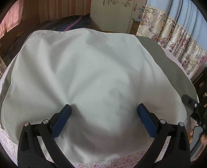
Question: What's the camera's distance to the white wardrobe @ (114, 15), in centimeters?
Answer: 169.2

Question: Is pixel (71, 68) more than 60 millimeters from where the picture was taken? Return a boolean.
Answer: True

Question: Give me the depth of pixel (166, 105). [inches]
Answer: 4.3

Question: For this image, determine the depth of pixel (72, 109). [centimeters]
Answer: 10.1

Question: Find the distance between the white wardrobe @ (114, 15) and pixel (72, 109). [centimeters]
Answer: 257.3

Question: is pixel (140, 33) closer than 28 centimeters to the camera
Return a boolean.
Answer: False

